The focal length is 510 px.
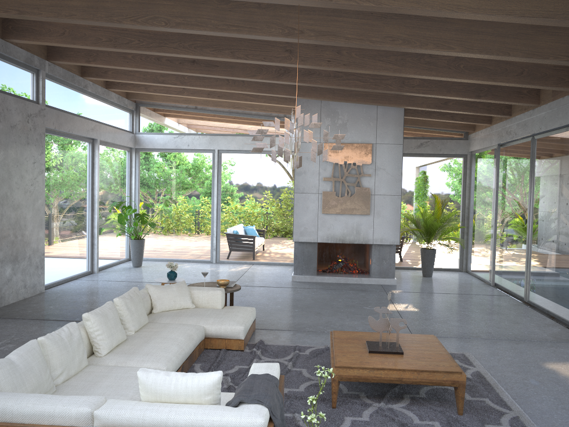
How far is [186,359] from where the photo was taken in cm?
480

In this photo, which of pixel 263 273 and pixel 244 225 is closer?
pixel 263 273

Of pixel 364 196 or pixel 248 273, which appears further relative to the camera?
pixel 248 273

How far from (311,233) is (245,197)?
9.08 ft

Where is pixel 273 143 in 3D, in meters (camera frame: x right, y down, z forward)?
(-0.09, -0.60, 4.40)

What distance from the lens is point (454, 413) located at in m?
4.05

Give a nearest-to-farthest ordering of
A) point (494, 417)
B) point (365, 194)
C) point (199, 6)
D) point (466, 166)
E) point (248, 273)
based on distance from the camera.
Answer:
point (494, 417)
point (199, 6)
point (365, 194)
point (248, 273)
point (466, 166)

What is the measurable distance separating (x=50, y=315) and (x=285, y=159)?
442 cm

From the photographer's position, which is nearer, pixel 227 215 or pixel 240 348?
pixel 240 348

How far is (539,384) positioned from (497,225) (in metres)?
5.73

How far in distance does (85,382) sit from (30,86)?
5932 millimetres

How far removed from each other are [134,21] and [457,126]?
763cm

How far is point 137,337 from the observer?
485 centimetres

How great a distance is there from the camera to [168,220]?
12325 mm

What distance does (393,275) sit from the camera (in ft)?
32.7

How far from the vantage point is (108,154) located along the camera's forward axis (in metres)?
11.1

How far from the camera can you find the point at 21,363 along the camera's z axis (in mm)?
3280

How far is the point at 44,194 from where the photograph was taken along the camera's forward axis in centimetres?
837

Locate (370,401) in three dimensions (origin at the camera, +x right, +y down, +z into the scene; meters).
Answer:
(0.71, 1.56, 4.25)

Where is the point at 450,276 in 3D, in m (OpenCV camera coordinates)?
(3.55, 1.35, 10.99)

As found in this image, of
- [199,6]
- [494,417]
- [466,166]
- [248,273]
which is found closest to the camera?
[494,417]

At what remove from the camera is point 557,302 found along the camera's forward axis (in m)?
7.37

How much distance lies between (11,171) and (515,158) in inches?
325
